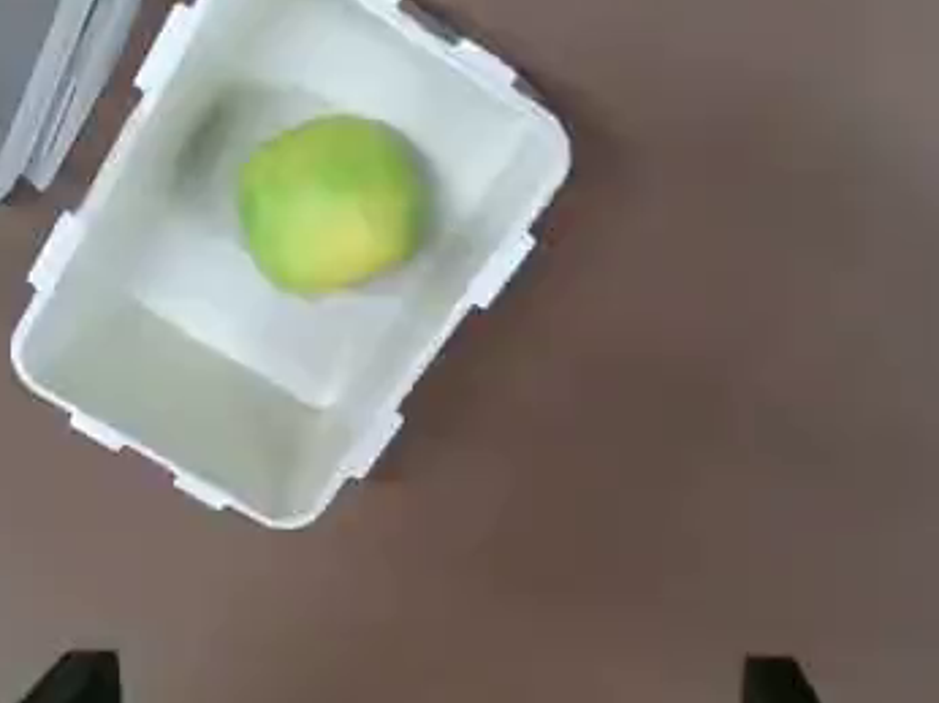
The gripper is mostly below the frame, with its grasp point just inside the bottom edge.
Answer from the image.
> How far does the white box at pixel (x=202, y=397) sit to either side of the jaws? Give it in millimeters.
About 138 mm left.
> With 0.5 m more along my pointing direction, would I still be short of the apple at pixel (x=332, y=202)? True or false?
false
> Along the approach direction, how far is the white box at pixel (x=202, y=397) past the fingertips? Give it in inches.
About 13.7 in.
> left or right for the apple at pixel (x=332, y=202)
Left, as far as I can tell.
